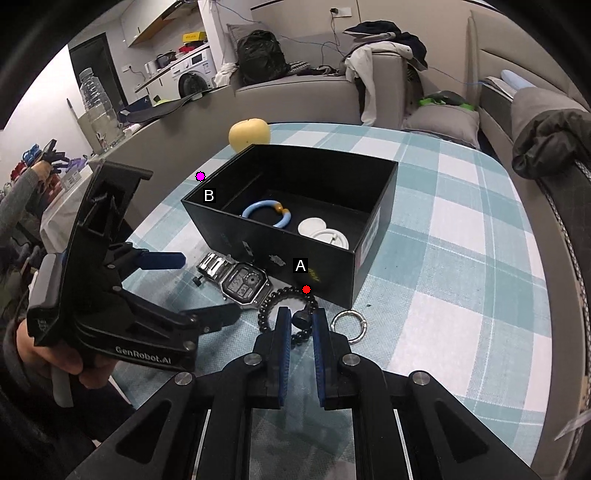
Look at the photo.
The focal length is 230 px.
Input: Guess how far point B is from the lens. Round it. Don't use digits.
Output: fifteen inches
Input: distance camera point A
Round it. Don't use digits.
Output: seven inches
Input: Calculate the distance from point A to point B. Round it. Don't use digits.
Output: thirteen inches
